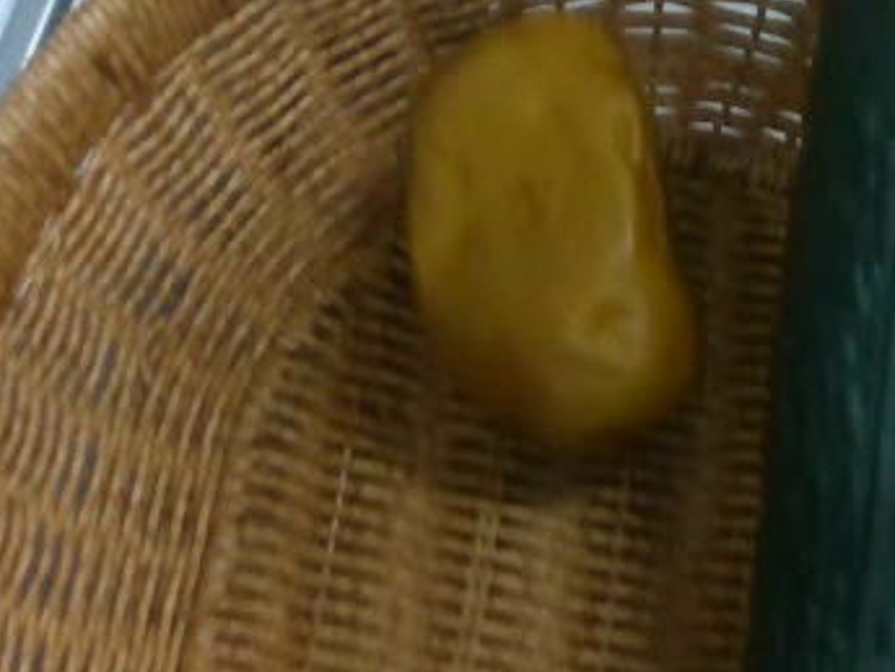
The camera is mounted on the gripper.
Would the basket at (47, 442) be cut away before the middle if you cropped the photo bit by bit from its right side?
no
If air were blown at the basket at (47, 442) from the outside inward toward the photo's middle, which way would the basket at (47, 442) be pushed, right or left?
right
